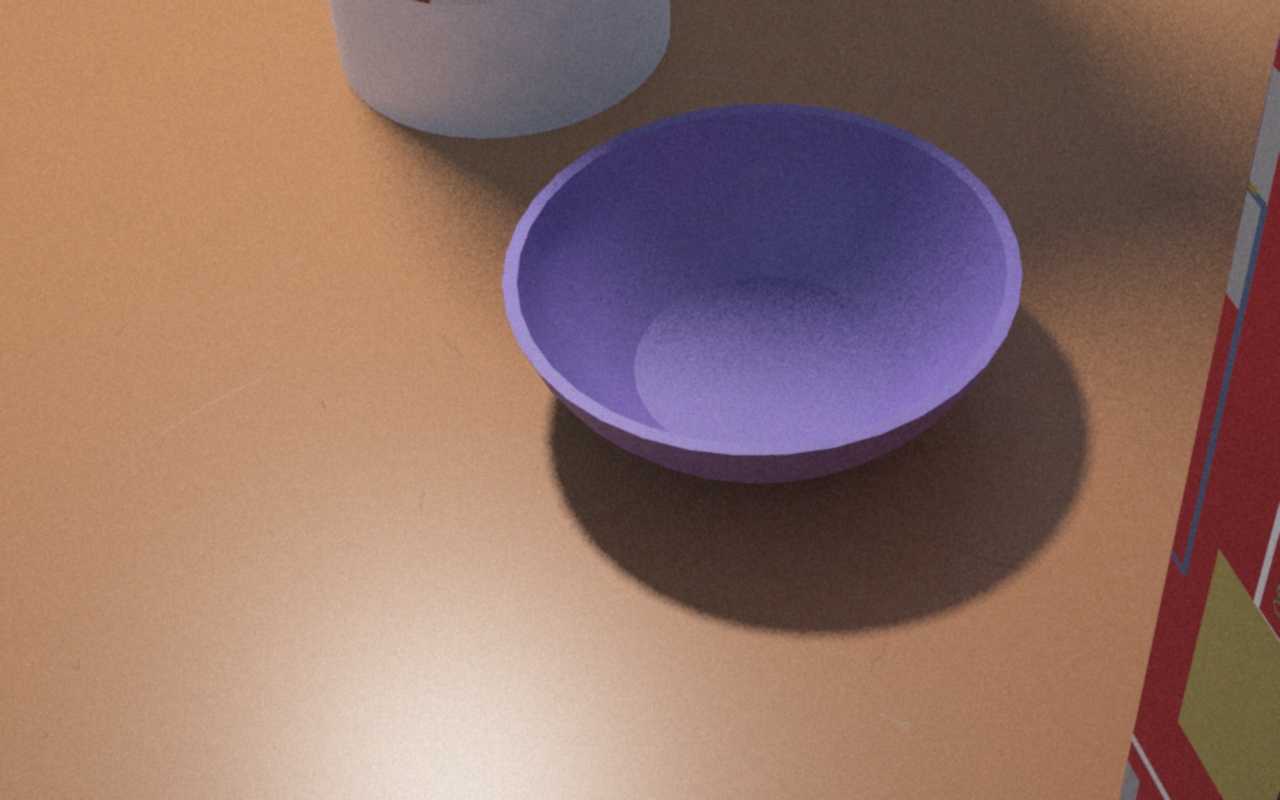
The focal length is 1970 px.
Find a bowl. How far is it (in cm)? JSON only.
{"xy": [762, 289], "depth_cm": 44.3}
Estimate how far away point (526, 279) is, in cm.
41.2
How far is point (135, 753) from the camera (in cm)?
37.1
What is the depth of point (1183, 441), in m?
0.409
